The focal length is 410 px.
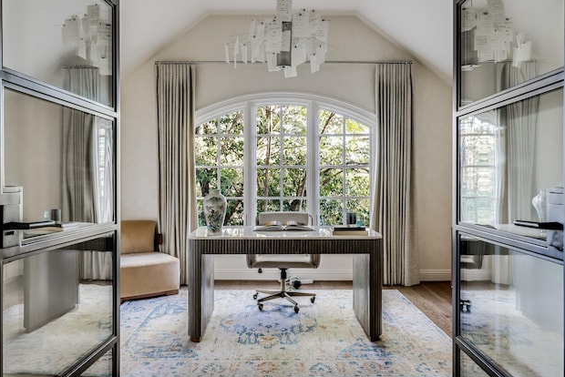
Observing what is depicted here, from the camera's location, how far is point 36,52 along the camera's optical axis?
1.37 metres

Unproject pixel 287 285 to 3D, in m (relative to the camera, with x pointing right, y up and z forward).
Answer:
(0.06, -1.12, 4.71)

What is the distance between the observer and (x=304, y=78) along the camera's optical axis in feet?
16.0

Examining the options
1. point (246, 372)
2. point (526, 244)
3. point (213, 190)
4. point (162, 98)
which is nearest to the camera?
point (526, 244)

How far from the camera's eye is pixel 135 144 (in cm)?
481

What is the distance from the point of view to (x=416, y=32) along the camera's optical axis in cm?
422

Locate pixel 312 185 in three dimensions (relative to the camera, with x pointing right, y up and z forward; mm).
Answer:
(360, 39, 4967)

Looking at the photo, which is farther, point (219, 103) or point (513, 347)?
point (219, 103)

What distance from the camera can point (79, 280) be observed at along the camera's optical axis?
1696 mm

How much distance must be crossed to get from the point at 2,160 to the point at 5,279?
354 mm

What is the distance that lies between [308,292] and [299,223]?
2.43ft

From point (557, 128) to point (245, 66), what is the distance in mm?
3986

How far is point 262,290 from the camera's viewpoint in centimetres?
405

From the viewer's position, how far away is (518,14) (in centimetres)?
150

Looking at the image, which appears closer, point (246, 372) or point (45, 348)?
point (45, 348)

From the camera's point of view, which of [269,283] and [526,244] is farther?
[269,283]

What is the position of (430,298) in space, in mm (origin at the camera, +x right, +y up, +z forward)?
(1537, -1140, 4248)

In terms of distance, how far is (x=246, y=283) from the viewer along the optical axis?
4808 mm

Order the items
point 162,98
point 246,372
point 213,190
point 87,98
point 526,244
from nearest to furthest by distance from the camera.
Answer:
point 526,244, point 87,98, point 246,372, point 213,190, point 162,98

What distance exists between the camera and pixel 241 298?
4.16 meters

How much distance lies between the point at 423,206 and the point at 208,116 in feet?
9.23

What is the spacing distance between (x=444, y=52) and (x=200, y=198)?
3.16 meters

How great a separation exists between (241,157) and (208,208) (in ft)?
6.14
